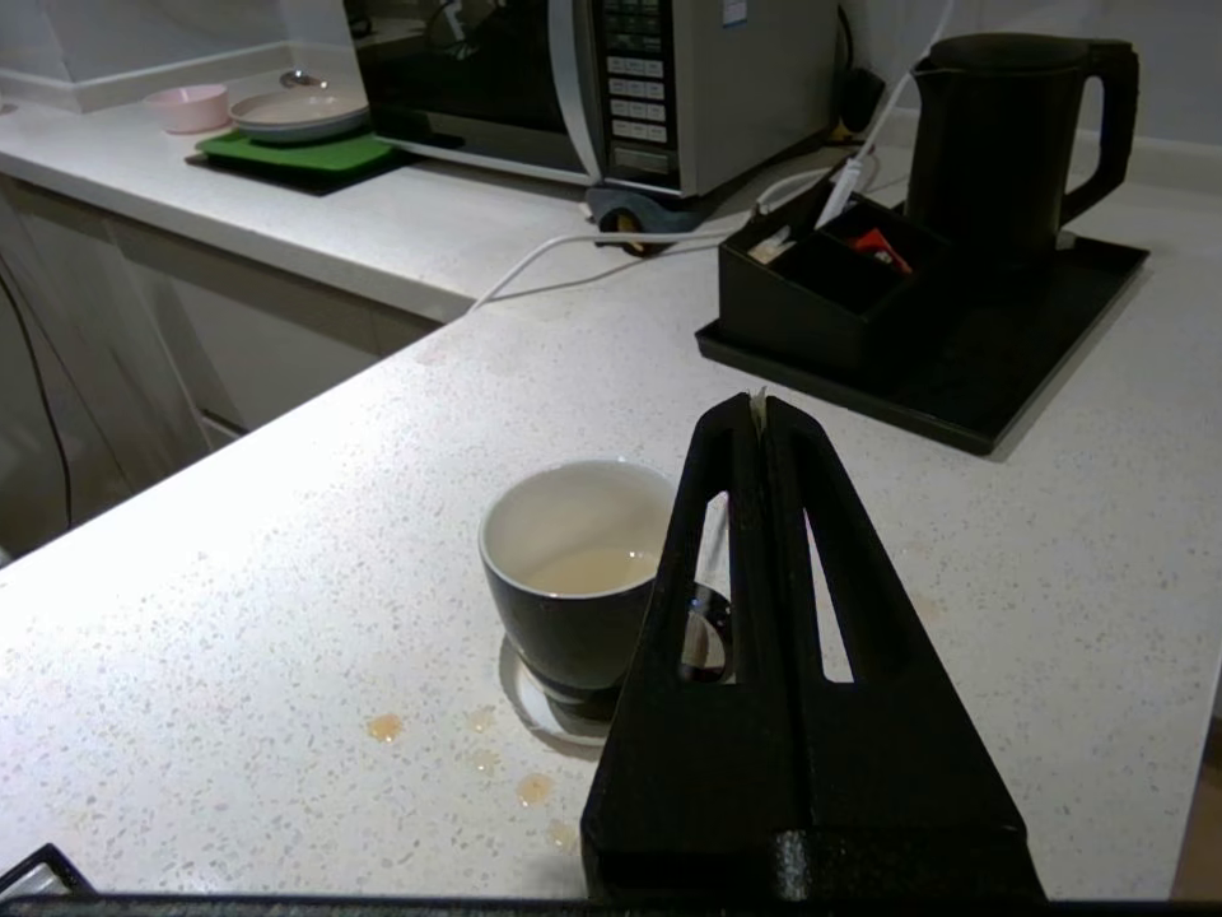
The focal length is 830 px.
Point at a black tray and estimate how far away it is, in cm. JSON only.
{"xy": [959, 396], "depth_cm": 58.1}
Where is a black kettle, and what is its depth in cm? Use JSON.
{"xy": [998, 80], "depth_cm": 60.2}
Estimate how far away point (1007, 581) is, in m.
0.45
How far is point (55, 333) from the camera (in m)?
1.46
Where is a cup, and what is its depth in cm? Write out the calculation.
Pixel: (574, 526)
Edges: (535, 678), (591, 460)
Size in pixels = sqrt((591 - 535)**2 + (678 - 460)**2) = 225 px
Real size ~ 10.1 cm
Distance = focal length * real size / size in pixels = 830 * 10.1 / 225 = 37.3 cm
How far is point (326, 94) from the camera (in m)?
1.18
